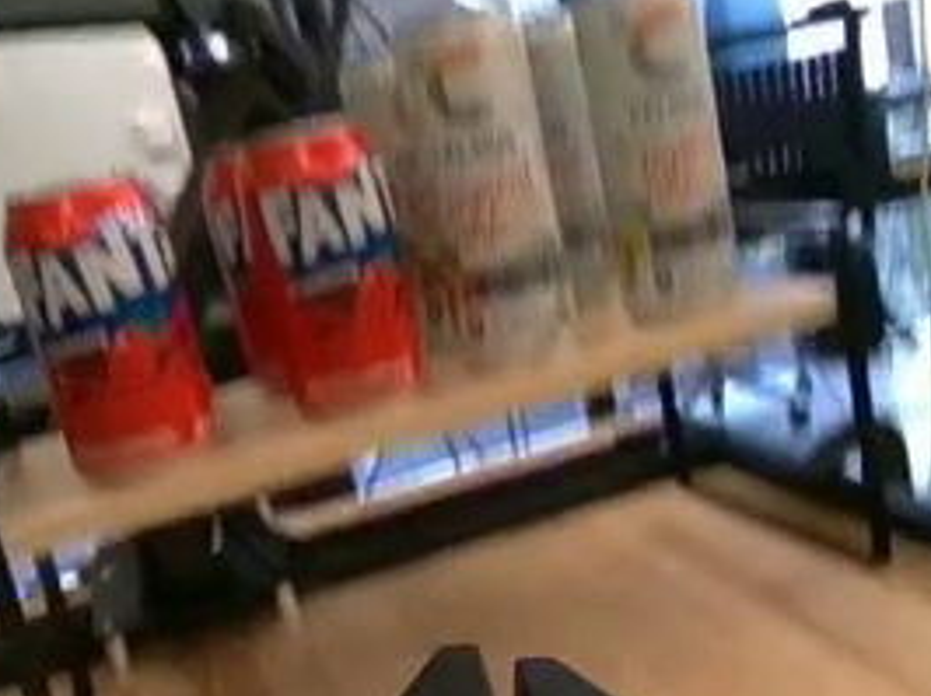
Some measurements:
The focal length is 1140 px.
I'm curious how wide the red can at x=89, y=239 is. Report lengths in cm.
6.2
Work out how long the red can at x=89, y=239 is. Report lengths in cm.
11.5
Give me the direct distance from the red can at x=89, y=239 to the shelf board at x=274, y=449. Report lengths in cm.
11.2
